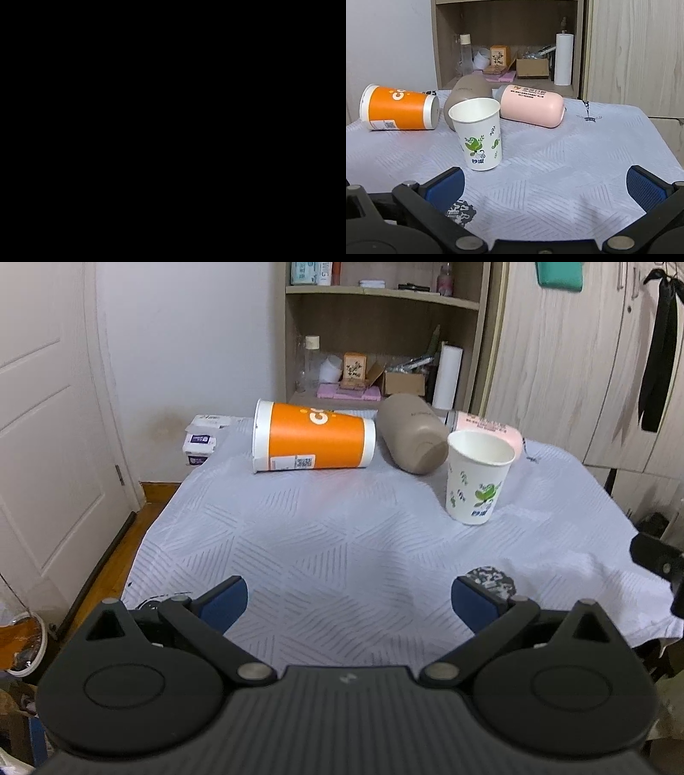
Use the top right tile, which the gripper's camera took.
### Wider than 9.2 centimetres? I mean the pink cup near (531, 105). (yes/no)
no

### Measure the pink cup near (531, 105) for me, longest side. No need to be exact. Don't use digits.
twelve centimetres

### Quick one: depth of the pink cup near (531, 105)? No need to be exact. Don't use digits.
forty-three centimetres

